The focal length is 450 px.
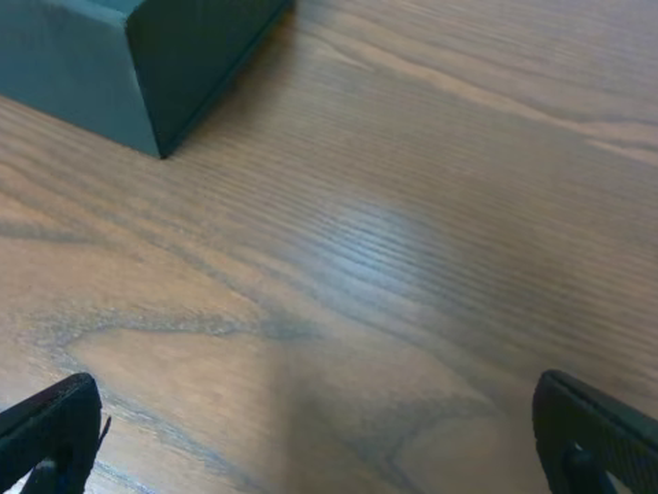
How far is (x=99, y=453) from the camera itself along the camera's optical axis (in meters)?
0.162

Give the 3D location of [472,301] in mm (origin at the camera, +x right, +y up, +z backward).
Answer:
(67, -26, -213)

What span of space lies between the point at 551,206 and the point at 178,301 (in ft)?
0.663

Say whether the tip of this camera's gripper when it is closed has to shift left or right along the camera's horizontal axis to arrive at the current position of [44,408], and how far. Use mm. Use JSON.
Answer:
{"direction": "left", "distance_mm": 47}

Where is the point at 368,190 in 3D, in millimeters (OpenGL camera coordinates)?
(21, 30, -239)

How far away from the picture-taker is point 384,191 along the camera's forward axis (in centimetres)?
24.0

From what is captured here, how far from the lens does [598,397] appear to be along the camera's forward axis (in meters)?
0.082

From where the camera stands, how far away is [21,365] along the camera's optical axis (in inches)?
6.82

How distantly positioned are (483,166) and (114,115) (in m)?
0.200

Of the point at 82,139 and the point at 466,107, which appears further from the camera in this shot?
the point at 466,107

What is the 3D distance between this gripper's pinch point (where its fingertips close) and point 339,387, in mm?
94

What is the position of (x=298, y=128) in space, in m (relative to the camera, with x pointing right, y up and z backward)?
(-0.018, 0.068, -0.256)

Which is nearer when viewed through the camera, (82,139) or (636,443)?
(636,443)

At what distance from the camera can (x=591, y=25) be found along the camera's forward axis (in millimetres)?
346

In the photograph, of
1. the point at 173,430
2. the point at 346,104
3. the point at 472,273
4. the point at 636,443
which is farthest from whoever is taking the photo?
the point at 346,104

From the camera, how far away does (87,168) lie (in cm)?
22.4

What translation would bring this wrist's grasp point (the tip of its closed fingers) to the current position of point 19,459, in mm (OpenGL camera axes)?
(-47, -1, 24)

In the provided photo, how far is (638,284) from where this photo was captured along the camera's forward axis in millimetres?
230

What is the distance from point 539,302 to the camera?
217 mm

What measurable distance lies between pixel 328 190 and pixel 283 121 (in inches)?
2.14

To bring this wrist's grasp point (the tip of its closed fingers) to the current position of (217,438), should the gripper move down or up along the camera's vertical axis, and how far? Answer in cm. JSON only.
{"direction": "down", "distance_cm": 3.9}

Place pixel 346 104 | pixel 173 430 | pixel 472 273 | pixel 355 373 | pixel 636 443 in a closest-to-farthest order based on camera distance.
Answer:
pixel 636 443
pixel 173 430
pixel 355 373
pixel 472 273
pixel 346 104

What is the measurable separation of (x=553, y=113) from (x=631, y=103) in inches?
2.40

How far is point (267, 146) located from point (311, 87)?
2.23 inches

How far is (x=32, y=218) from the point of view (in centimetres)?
20.6

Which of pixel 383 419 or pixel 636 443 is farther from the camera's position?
pixel 383 419
